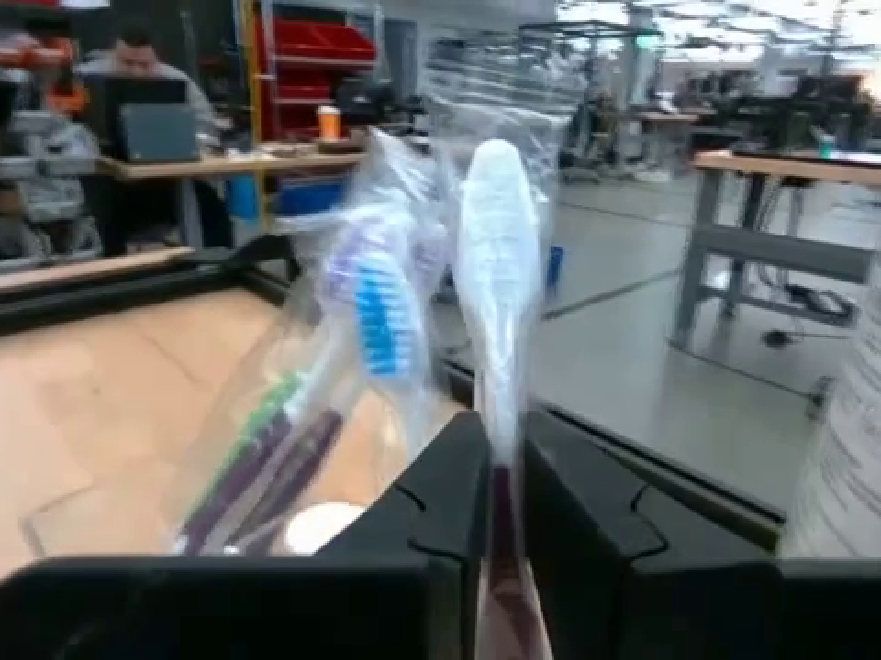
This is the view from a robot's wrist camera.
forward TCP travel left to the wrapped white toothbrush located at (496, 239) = 1.8 cm.
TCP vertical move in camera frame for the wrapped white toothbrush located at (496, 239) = Up.
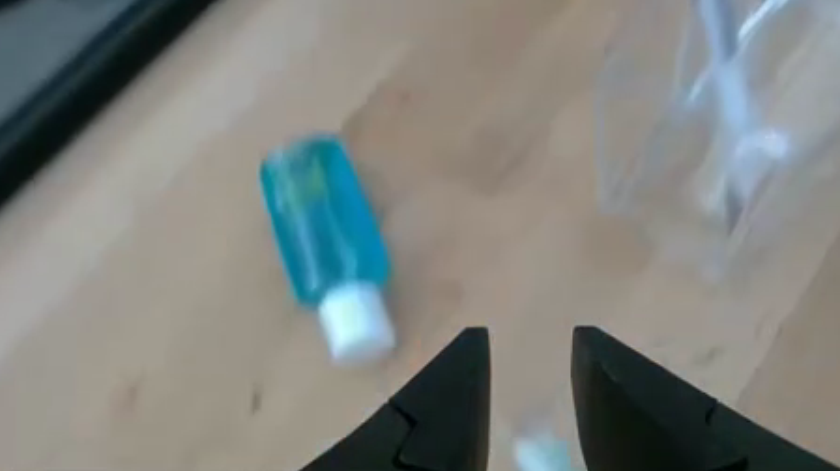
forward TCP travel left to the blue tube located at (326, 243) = 10.6 cm.
